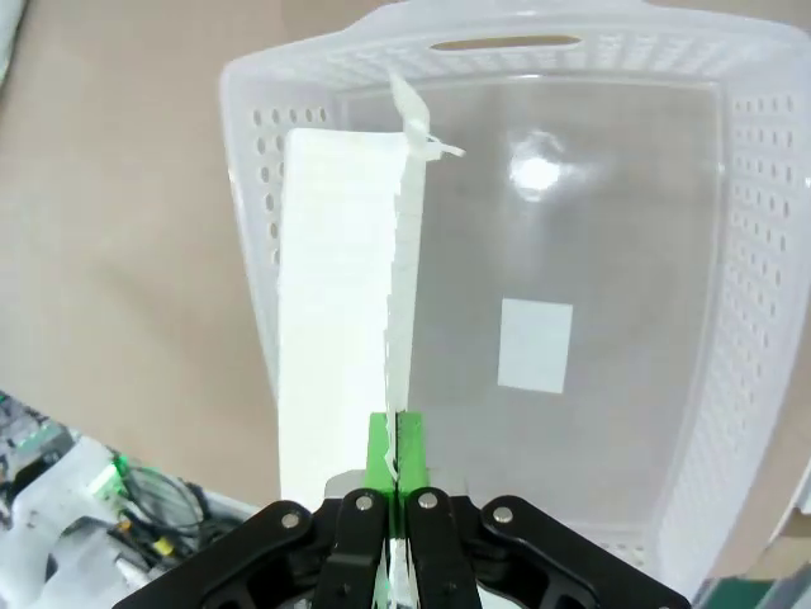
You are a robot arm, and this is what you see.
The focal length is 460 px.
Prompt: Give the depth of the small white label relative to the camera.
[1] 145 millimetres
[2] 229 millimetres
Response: 2

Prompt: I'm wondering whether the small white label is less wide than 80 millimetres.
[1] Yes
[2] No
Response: 1

